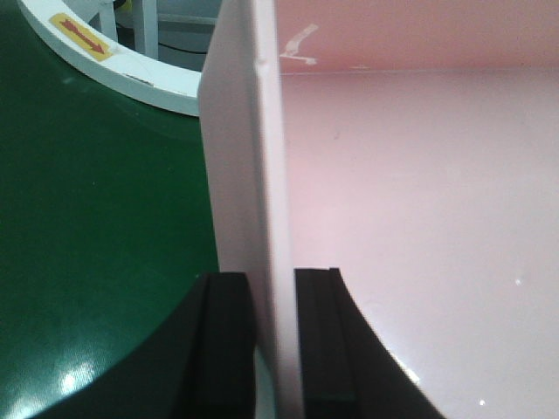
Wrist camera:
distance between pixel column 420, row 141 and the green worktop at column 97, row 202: 335 millimeters
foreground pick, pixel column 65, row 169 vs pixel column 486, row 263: pixel column 486, row 263
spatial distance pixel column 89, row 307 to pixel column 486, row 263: 323 millimeters
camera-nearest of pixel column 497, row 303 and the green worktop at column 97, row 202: pixel column 497, row 303
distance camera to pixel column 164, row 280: 403 millimeters
